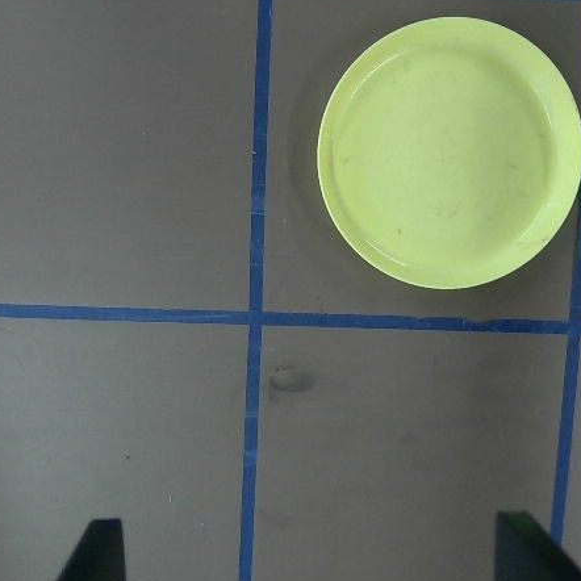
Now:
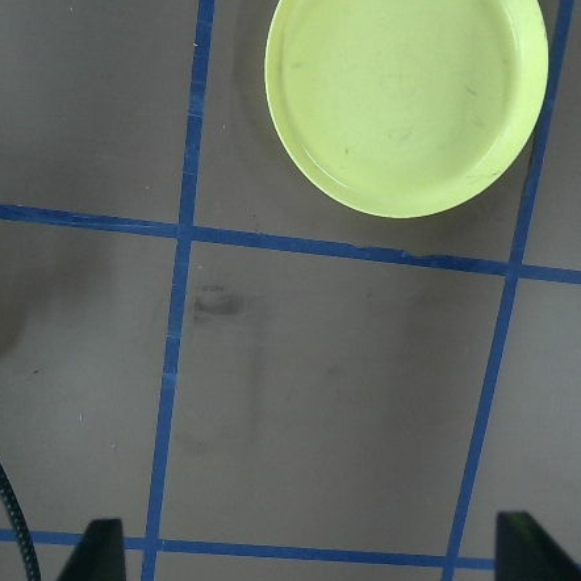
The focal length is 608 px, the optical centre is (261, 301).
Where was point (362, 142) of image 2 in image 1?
[413, 222]
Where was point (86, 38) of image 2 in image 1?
[158, 157]
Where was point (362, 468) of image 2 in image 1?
[445, 534]
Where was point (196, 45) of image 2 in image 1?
[254, 152]
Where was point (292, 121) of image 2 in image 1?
[346, 210]
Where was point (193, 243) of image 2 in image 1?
[264, 328]
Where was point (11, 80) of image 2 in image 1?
[96, 200]
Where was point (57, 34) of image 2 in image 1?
[133, 157]
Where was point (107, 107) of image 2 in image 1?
[179, 214]
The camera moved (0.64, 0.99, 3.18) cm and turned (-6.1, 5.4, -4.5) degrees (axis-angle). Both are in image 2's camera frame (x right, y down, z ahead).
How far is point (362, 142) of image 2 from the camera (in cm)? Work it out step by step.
Same point in image 1: (413, 222)
Lens distortion: small
Without the rotation = (413, 222) rotated by (6.1, -5.4, 4.5) degrees = (364, 167)
Shift in y = 167 - 142 = 25 px
Pixels from centre = 167 - 301 = -134 px
Depth = (focal length × move down - pixels from centre × move ahead) / shift = (608 × 0.99 - (-134) × 3.18) / 25 = (601.92 - (-426.12)) / 25 = 1028.04 / 25 = 41.1 cm
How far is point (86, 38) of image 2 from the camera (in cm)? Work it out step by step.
Same point in image 1: (158, 157)
Lens distortion: small
Without the rotation = (158, 157) rotated by (6.1, -5.4, 4.5) degrees = (108, 72)
Shift in y = 72 - 38 = 34 px
Pixels from centre = 72 - 301 = -229 px
Depth = (focal length × move down - pixels from centre × move ahead) / shift = (608 × 0.99 - (-229) × 3.18) / 34 = (601.92 - (-728.22)) / 34 = 1330.14 / 34 = 39.1 cm
